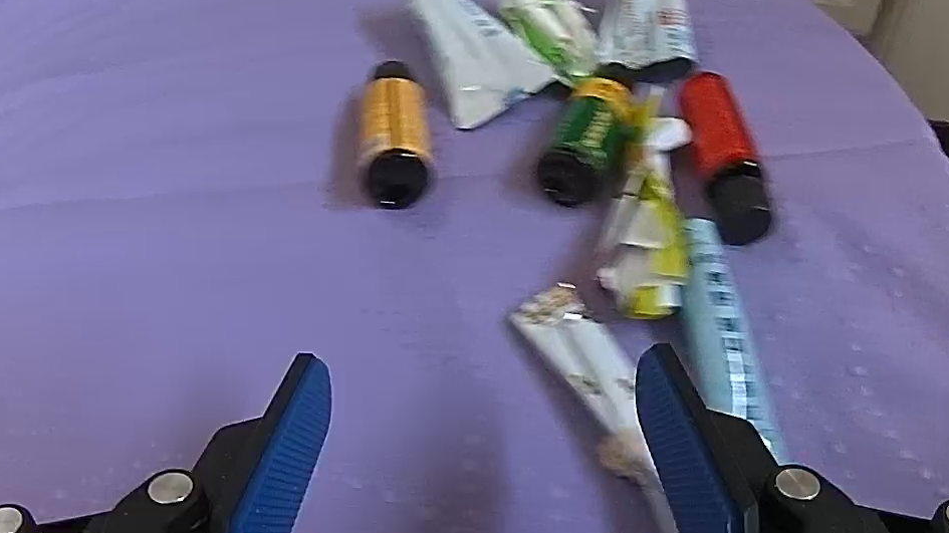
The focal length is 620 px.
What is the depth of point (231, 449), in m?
0.085
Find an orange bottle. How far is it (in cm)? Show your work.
Pixel: (396, 131)
Endpoints: (359, 138), (430, 132)
Size in the image = sqrt((430 - 359)^2 + (138 - 132)^2) = 71 px
Actual size: about 2.5 cm
Depth = focal length * actual size / size in the image = 620 * 2.5 / 71 = 21.8 cm
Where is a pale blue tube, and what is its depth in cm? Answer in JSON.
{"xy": [725, 330], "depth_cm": 15.6}
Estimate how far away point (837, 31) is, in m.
0.308
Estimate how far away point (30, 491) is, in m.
0.129
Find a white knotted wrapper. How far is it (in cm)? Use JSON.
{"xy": [589, 375], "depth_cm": 15.4}
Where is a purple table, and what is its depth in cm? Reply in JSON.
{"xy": [72, 240], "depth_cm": 20.0}
